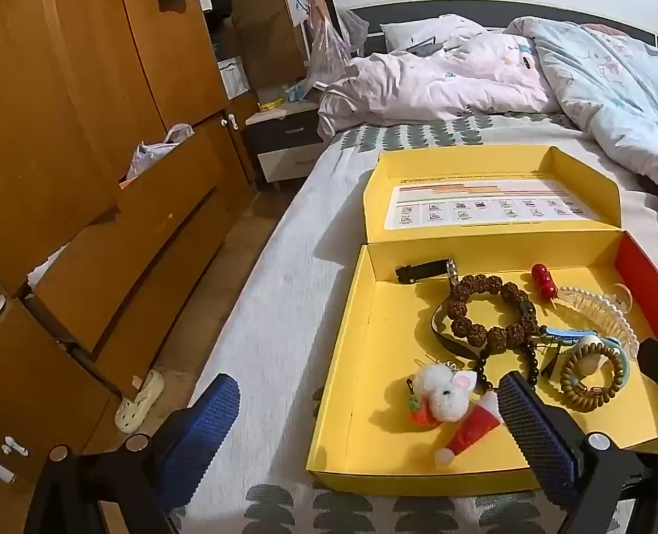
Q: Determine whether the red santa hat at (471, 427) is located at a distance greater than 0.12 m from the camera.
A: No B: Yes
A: B
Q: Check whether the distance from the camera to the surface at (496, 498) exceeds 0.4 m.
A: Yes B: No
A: B
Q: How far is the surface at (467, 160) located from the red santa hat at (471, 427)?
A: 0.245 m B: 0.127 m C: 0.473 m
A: C
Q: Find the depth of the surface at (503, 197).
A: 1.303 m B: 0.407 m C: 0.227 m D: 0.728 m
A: B
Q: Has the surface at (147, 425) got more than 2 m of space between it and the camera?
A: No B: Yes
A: A
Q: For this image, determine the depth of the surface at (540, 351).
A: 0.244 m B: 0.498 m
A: A
